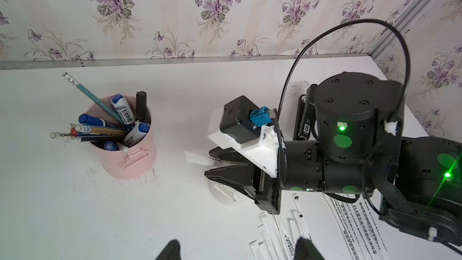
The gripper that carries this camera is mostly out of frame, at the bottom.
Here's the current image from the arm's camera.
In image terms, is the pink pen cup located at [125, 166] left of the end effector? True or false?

true

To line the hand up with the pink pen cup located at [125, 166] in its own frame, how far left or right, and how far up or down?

Shift 0.182 metres left and 0.116 metres down.

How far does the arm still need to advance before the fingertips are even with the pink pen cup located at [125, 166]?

0.213 metres along the approach axis.

